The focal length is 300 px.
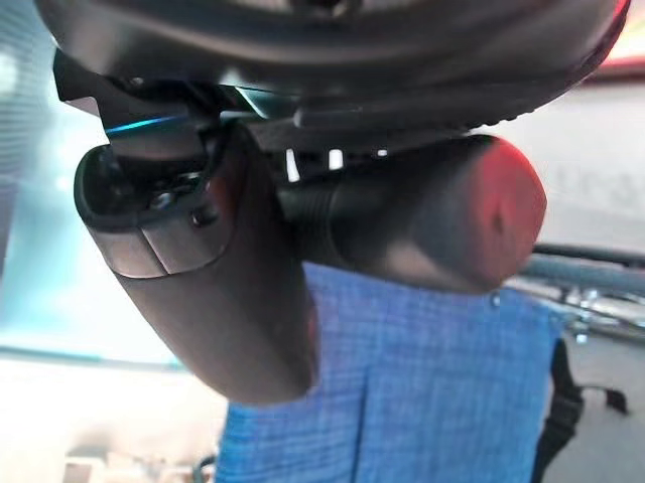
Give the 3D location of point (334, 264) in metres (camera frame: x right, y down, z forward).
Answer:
(0.003, 0.003, 0.076)

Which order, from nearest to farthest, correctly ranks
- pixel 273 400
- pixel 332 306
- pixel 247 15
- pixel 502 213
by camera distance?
pixel 247 15, pixel 502 213, pixel 273 400, pixel 332 306

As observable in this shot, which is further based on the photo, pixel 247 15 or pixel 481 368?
pixel 481 368

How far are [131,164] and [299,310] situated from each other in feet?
0.16

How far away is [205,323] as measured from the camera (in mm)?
63

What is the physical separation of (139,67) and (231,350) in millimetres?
55

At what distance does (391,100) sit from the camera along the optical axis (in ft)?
0.18

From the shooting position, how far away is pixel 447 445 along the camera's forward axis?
0.26 meters

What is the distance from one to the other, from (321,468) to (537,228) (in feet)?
0.67

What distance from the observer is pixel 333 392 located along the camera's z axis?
211 millimetres

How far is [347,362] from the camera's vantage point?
8.65 inches

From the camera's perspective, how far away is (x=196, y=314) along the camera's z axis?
0.06m

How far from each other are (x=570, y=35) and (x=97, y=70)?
7.2cm

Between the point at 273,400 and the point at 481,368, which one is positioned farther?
the point at 481,368

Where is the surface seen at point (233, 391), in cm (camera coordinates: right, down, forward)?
(-2.3, 3.6, 7.8)

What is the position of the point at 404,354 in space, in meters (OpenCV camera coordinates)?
(0.066, 0.083, 0.246)

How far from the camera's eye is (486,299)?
11.21 inches

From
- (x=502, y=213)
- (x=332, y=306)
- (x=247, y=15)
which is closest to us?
(x=247, y=15)

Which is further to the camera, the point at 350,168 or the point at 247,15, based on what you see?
the point at 350,168

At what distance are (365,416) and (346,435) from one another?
20 millimetres

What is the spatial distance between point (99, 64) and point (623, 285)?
1.013 feet

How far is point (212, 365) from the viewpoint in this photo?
71 mm

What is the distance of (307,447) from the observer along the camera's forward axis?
0.646 feet
